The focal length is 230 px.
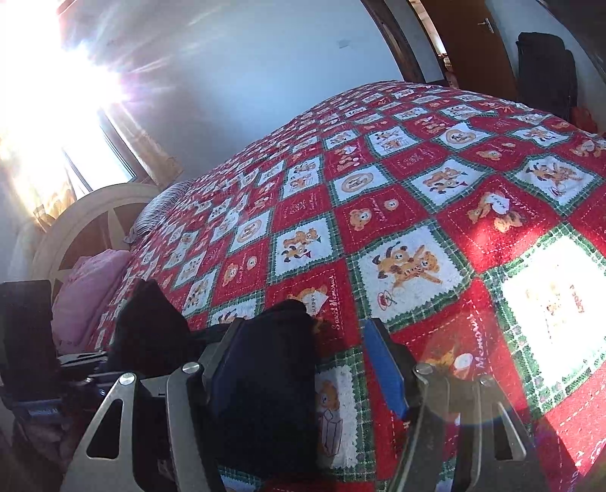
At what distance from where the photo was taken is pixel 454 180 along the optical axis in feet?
0.69

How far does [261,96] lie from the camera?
1871 mm

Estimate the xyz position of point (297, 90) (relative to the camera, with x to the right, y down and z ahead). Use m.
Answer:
(-0.073, -1.661, 1.838)

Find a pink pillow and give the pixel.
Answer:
(86, 295)

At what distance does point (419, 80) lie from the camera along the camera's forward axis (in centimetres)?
267.2

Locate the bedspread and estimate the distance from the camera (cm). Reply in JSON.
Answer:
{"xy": [378, 189], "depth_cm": 28.5}

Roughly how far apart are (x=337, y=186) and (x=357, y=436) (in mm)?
328

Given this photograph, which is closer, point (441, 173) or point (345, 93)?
point (441, 173)

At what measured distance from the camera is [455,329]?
0.377 ft

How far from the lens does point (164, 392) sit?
6.1 centimetres

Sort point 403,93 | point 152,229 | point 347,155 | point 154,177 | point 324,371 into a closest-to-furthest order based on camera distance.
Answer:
point 324,371
point 347,155
point 403,93
point 152,229
point 154,177

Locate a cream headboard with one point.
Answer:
(94,212)

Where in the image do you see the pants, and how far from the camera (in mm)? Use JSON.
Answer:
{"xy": [265, 378], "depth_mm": 140}

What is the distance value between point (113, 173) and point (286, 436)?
225.5cm

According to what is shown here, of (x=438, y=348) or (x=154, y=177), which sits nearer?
(x=438, y=348)

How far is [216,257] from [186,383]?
1.186 ft

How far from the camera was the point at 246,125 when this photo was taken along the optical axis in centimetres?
206.3

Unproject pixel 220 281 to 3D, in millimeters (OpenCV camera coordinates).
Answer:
(-124, 30, 327)

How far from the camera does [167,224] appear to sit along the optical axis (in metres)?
0.95

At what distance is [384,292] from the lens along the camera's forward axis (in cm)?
17.5

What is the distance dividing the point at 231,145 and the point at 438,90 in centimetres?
219.7
